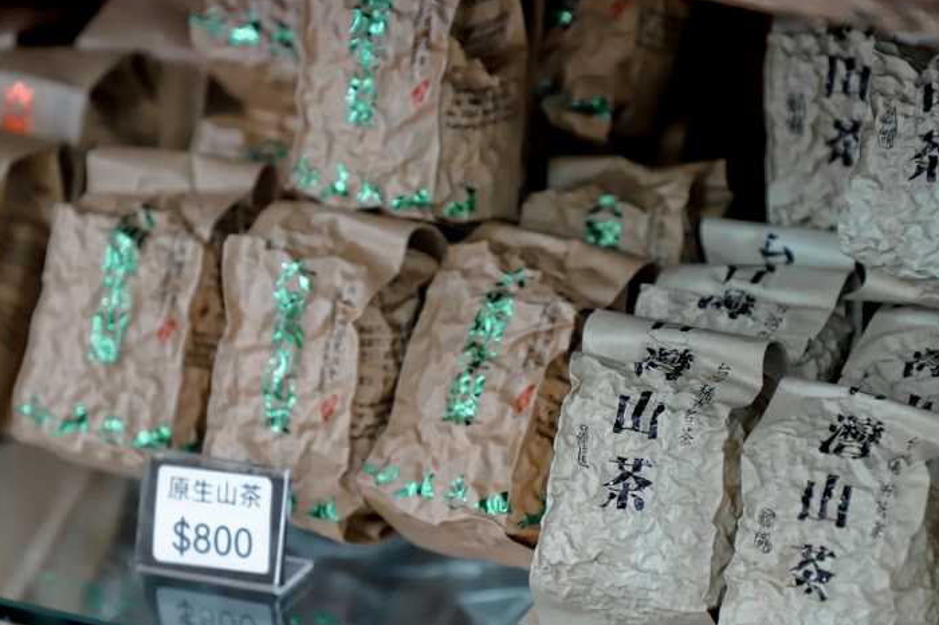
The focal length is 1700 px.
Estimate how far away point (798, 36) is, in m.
0.716
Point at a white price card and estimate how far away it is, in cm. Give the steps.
Pixel: (213, 519)
Endpoints: (142, 503), (283, 535)
Size in the image = sqrt((283 - 142)^2 + (535 - 503)^2) = 145 px
True size: about 6.3 cm
Depth = focal length * true size / size in the image = 1700 * 6.3 / 145 = 73.9 cm
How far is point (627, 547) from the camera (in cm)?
65.9
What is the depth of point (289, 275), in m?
0.749
